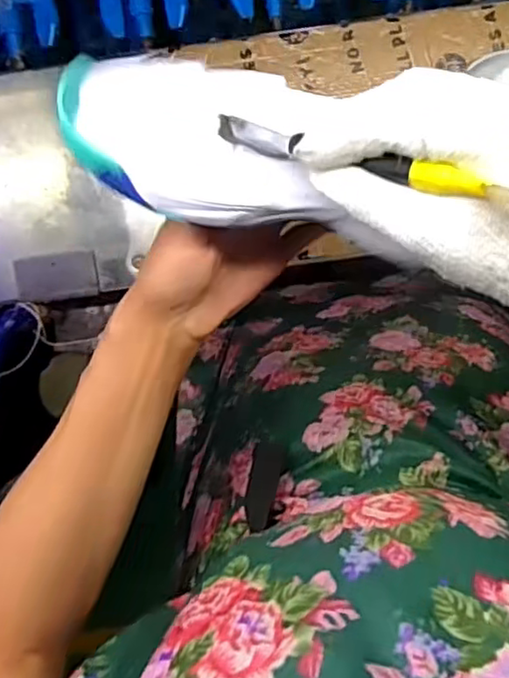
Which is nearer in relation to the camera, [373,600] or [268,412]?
[373,600]

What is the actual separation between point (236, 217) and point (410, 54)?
1.236ft

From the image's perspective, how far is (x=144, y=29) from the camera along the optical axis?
66.9 cm

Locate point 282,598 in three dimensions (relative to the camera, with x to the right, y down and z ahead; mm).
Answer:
(13, 95, 252)

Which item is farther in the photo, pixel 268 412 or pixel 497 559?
pixel 268 412

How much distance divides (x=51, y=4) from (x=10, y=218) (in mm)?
235

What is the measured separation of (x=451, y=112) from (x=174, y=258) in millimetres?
177

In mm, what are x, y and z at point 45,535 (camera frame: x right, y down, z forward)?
(-113, 107, 399)

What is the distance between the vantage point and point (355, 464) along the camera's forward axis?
418 millimetres

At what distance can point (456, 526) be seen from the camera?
280 millimetres

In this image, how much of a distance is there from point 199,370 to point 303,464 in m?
0.322

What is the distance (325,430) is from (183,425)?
0.997 feet

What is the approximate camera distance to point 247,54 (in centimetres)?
62.0

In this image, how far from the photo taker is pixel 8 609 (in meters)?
0.397

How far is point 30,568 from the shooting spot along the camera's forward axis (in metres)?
0.399

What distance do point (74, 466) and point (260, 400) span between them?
6.36 inches

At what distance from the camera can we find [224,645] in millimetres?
243

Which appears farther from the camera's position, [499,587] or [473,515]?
[473,515]

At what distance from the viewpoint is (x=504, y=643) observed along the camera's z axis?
223mm

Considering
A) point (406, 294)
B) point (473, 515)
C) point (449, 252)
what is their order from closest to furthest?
point (449, 252)
point (473, 515)
point (406, 294)

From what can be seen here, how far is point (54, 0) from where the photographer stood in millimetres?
690

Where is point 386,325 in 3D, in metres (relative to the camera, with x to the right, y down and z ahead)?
(0.121, -0.013, 0.563)

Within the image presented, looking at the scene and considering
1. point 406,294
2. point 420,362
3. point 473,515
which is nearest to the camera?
point 473,515
